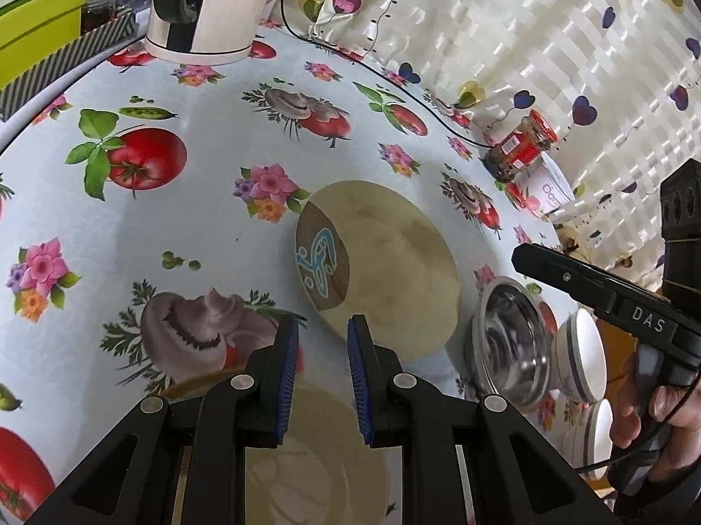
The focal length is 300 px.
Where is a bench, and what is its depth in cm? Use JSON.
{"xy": [206, 194], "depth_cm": 20.2}
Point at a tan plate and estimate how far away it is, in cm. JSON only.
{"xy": [317, 472], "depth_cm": 13.9}
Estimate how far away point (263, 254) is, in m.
0.199
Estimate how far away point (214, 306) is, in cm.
16.9
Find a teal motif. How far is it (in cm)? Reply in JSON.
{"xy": [324, 256], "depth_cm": 20.1}
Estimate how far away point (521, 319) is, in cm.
24.5
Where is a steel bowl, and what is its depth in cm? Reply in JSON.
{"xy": [511, 345], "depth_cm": 24.8}
